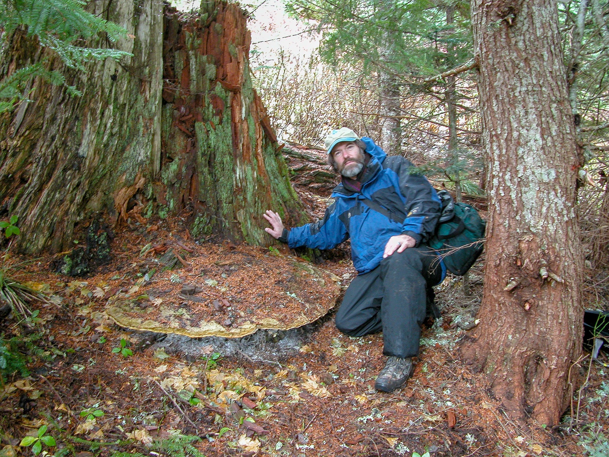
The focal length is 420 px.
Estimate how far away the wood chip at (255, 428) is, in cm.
269.7
